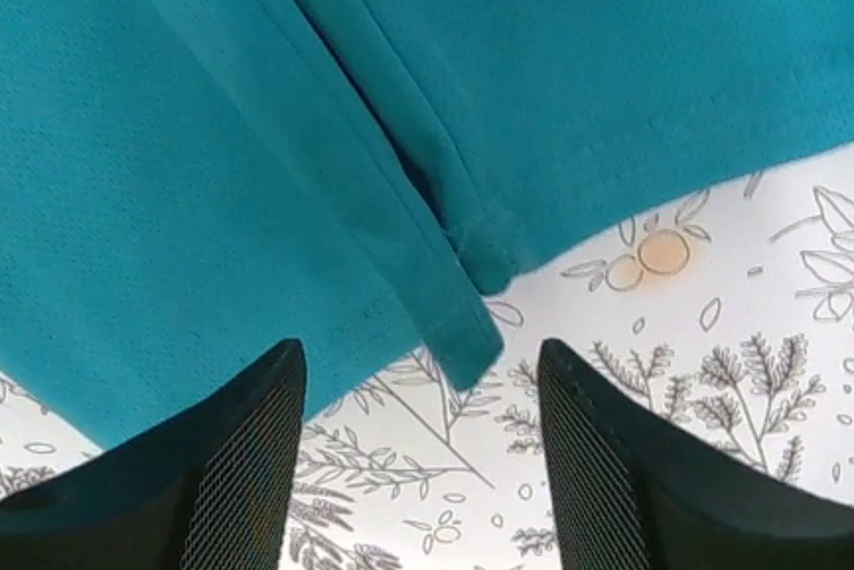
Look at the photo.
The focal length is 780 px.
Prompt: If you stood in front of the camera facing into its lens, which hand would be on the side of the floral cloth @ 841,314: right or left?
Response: left

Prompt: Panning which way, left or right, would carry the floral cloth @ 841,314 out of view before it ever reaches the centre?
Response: left

